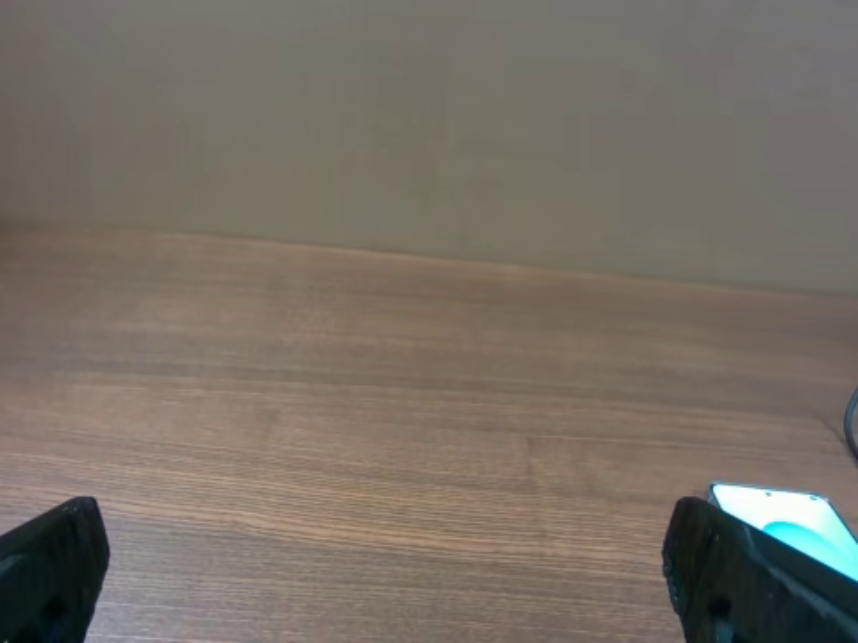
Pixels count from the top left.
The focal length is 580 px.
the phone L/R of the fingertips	Right
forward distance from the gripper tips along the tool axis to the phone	17.6 centimetres
